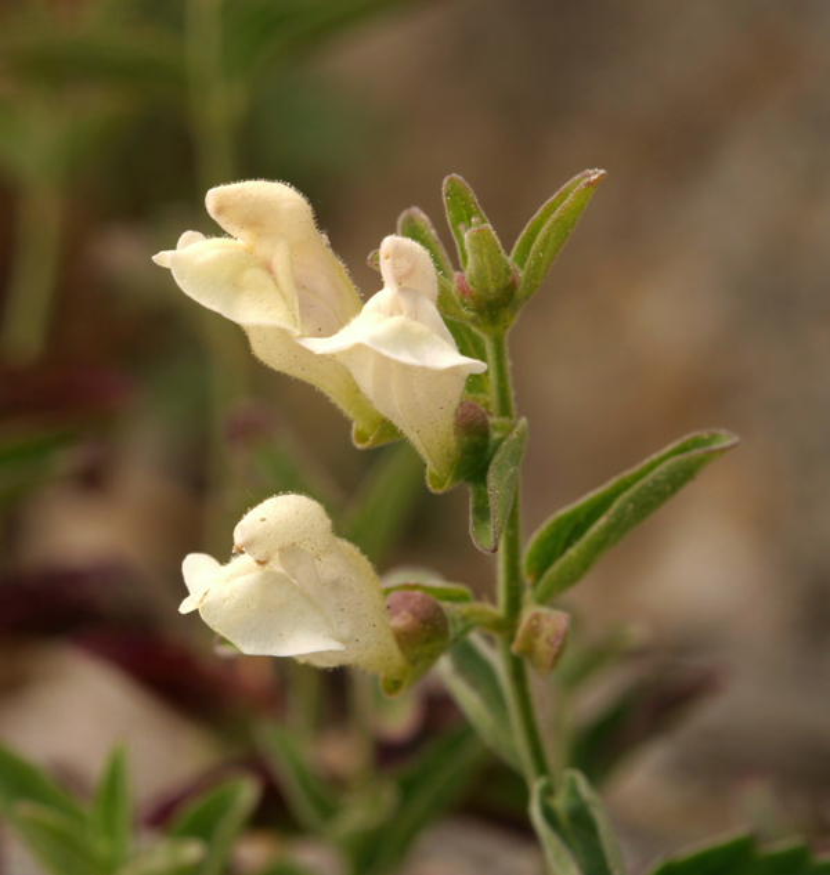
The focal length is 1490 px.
**Give the depth of pixel (220, 599) relative to the camera.**
81 millimetres

**Give the depth of the tubular flower located at (275, 286) relative to the camera.**
85 millimetres

**Give the depth of the main plant stem located at (512, 581) relative to the camera.**
89 millimetres

**Give the depth of pixel (454, 749) relative to the camera.**
120 millimetres

**Give the depth of pixel (270, 282) relative to the camera.**
85 millimetres

**Give the depth of pixel (360, 651) relative to the camera.**
87 millimetres

